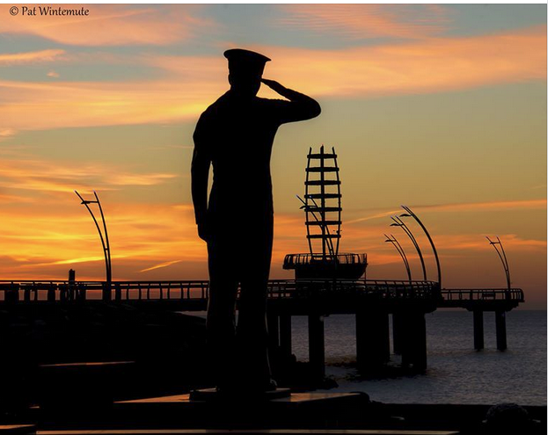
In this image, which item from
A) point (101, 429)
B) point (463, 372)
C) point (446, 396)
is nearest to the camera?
point (101, 429)

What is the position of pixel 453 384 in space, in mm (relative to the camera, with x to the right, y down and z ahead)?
(10660, 9929, 63719)

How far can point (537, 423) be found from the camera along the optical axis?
502 inches

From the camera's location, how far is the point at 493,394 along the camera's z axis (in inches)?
2312

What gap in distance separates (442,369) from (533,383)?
10407 mm

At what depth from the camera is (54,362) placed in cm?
2053

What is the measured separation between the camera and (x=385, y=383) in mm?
60344

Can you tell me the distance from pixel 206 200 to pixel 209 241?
45cm

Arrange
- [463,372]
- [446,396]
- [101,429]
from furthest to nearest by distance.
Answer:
[463,372], [446,396], [101,429]

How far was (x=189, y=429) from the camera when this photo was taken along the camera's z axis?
1032 centimetres

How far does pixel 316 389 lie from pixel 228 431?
4038cm

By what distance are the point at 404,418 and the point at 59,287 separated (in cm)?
3762

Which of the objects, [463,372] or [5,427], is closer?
[5,427]

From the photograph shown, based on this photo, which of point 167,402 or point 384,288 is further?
point 384,288

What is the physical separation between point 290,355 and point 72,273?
14.8 metres

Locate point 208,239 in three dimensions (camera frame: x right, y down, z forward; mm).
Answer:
(-717, 239, 11656)

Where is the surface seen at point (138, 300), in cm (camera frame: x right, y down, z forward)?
(-643, 397, 5091)

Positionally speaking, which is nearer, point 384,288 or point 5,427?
point 5,427

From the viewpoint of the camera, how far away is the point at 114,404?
11109mm

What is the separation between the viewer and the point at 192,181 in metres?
11.7

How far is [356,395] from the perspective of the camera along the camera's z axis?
11.8 metres

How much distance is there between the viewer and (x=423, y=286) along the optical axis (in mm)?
68750

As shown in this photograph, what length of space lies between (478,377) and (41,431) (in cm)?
6329
